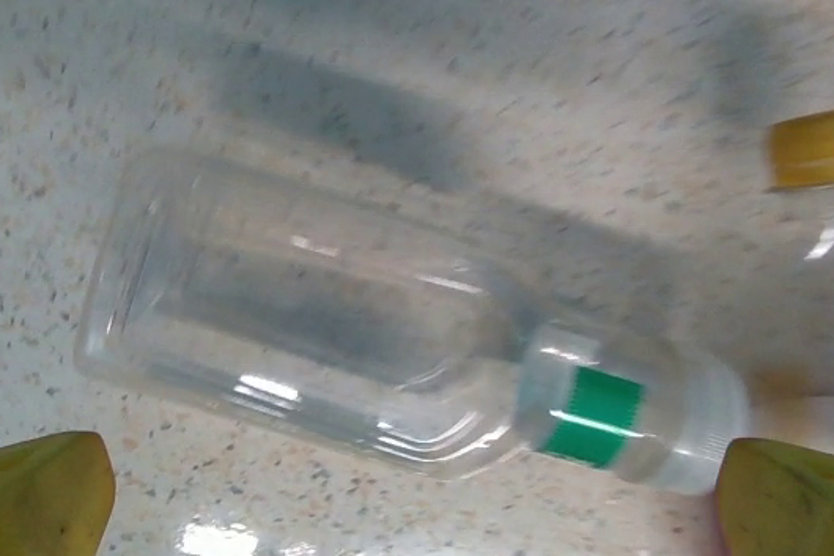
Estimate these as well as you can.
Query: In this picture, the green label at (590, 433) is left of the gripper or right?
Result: right
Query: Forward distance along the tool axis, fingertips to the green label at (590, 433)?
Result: about 1.8 in
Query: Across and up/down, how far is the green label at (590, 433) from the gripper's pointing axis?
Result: right 1.7 in, down 1.4 in
